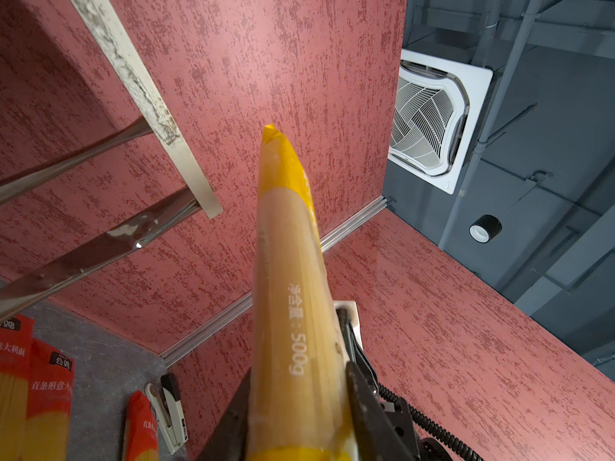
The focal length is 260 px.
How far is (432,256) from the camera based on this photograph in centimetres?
90.6

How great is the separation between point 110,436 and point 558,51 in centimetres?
291.0

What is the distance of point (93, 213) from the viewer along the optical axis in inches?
18.35

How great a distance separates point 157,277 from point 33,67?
0.43 metres

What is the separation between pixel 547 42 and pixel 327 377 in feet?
7.48

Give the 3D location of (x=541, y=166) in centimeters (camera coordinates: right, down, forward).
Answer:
(203.2, -51.8, 229.3)

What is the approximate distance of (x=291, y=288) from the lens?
3.70 inches

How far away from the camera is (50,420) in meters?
0.33

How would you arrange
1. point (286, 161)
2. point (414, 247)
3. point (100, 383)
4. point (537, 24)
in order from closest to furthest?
point (286, 161), point (100, 383), point (414, 247), point (537, 24)

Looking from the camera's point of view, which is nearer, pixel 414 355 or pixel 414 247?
pixel 414 355

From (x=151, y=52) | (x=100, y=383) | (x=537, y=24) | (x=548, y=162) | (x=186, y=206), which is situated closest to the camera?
(x=186, y=206)

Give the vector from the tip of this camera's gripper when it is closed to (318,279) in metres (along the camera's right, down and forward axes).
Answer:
(0.007, -0.032, 0.009)

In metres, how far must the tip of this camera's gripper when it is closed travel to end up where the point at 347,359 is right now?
0.02

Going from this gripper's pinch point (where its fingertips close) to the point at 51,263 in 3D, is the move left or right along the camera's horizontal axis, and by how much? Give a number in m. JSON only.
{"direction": "left", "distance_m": 0.211}

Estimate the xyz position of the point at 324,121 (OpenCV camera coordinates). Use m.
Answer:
(0.041, -0.254, 0.648)

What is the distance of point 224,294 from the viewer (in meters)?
0.83

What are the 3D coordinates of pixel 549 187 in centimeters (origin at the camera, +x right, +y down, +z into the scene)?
(213.4, -35.7, 233.1)

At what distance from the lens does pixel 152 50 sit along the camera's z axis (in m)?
0.38

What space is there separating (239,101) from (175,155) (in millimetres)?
363

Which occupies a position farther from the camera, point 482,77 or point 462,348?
point 482,77

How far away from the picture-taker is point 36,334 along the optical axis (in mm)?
417

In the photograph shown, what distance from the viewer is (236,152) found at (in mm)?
558

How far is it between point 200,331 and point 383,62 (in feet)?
2.96

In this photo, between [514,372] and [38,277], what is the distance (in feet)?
3.10

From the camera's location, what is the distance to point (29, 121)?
35.3 centimetres

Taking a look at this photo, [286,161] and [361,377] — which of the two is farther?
[286,161]

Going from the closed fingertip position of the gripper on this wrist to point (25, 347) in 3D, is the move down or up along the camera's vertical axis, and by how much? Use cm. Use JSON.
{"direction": "down", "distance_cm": 10.0}
